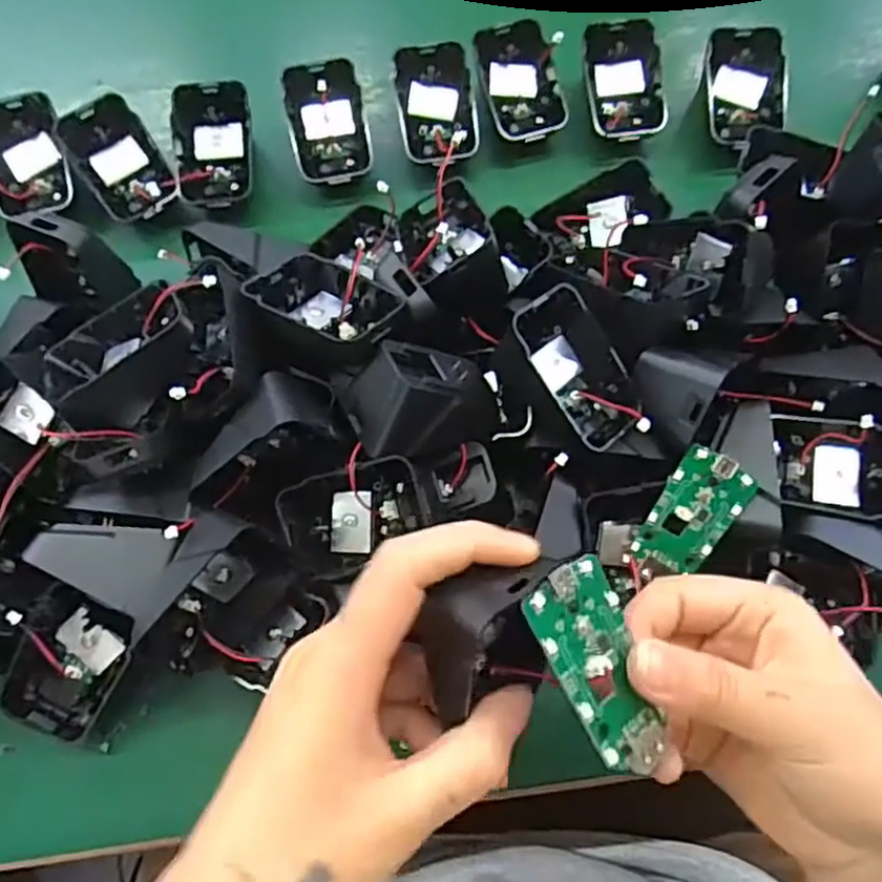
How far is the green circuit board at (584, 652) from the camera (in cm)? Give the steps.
Opposite edges: (553, 570), (653, 772)
Real span ≈ 6.9 cm
Apparent span = √((653 − 553)² + (772 − 570)²) = 225 px
Focal length ≈ 710 px
Depth = focal length × real span ÷ apparent span = 710 × 6.9 ÷ 225 = 21.8 cm
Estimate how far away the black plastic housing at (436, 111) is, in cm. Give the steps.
Opposite edges: (418, 46), (435, 166)
Real span ≈ 7.1 cm
Apparent span = √((435 − 418)² + (166 − 46)²) = 121 px
Depth = focal length × real span ÷ apparent span = 710 × 7.1 ÷ 121 = 41.7 cm
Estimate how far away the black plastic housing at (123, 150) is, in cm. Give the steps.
Opposite edges: (82, 105), (154, 217)
Real span ≈ 7.6 cm
Apparent span = √((154 − 82)² + (217 − 105)²) = 133 px
Depth = focal length × real span ÷ apparent span = 710 × 7.6 ÷ 133 = 40.6 cm
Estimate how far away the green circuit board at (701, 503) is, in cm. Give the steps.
Opposite edges: (732, 460), (642, 575)
Real span ≈ 6.5 cm
Apparent span = √((732 − 642)² + (575 − 460)²) = 146 px
Depth = focal length × real span ÷ apparent span = 710 × 6.5 ÷ 146 = 31.6 cm
